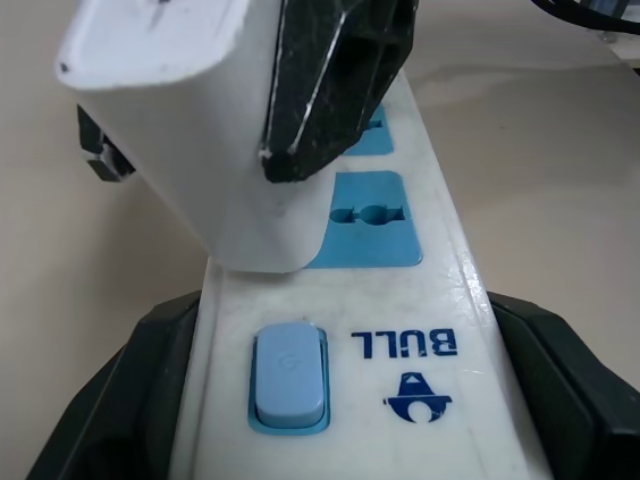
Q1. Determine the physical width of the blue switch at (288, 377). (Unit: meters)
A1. Something like 0.011 m.

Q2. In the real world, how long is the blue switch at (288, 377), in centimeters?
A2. Roughly 1.7 cm.

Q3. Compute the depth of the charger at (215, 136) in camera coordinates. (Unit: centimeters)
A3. Close to 5.3 cm.

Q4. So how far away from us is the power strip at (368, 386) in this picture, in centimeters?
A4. It's about 7.2 cm away.

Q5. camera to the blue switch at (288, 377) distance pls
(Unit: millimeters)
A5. I'd estimate 70 mm.

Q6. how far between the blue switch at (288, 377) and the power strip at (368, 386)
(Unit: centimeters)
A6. I'd say 1.3 cm.

